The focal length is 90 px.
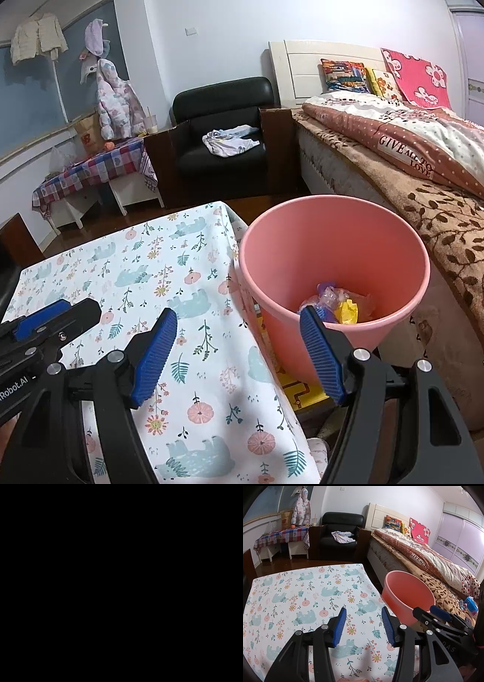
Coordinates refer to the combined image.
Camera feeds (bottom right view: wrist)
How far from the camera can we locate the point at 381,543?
3.084 feet

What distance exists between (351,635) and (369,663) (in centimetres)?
7.5

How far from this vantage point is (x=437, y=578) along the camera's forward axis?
1.572 feet

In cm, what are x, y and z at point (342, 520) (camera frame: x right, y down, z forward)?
(-39.3, -119.1, 135.4)

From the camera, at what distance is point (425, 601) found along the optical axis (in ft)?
1.095

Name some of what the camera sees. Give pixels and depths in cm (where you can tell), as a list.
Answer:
- bare cloth (303, 591): 23.7 cm
- bin (408, 594): 41.5 cm
- checked side table (280, 535)
- blue packet (470, 605)
- black armchair (339, 535): 117.1 cm

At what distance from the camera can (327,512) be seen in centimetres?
128.6

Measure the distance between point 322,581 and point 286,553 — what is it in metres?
1.837

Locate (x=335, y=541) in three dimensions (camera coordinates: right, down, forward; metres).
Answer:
(-0.399, -0.615, 1.139)

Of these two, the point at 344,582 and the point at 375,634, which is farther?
the point at 344,582

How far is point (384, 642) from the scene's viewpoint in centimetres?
17.9

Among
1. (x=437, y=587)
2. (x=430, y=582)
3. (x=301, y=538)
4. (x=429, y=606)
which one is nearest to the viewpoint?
(x=429, y=606)

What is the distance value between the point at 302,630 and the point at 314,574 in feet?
0.684

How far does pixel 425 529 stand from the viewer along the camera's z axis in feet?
5.713

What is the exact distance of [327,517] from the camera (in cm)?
127.6

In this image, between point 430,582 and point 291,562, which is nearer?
point 430,582

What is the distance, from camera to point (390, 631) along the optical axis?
3.05 inches

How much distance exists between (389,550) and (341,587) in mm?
675
